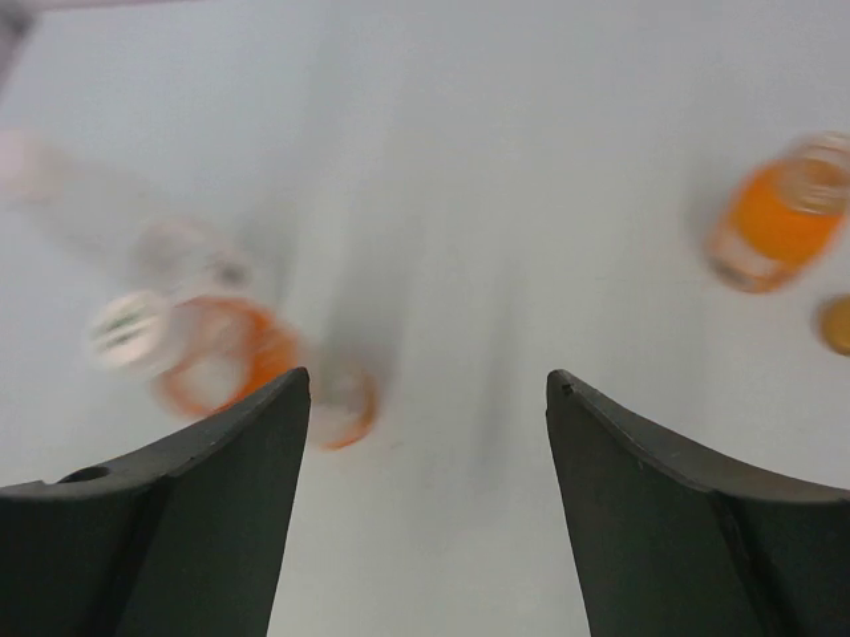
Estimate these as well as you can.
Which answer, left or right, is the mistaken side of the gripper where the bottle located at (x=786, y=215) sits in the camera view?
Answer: Left
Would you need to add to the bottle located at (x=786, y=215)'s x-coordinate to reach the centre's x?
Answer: No
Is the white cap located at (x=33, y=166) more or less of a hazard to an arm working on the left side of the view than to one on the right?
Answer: More
